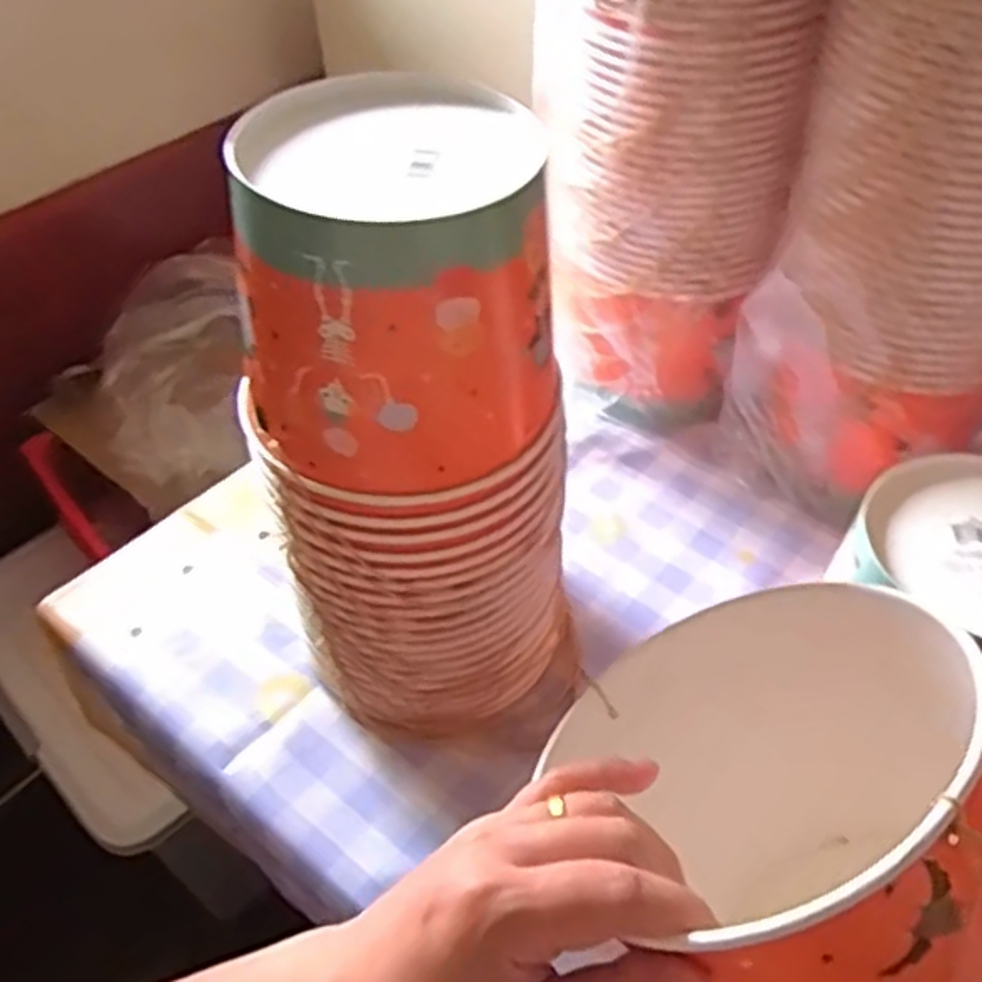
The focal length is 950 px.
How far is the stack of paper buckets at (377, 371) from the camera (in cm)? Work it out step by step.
Endpoints: (381, 73), (425, 738)
Real size: about 35.5 cm
Size in the image = sqrt((425 - 381)^2 + (738 - 73)^2) = 666 px
Distance = focal length * real size / size in the image = 950 * 35.5 / 666 = 50.6 cm
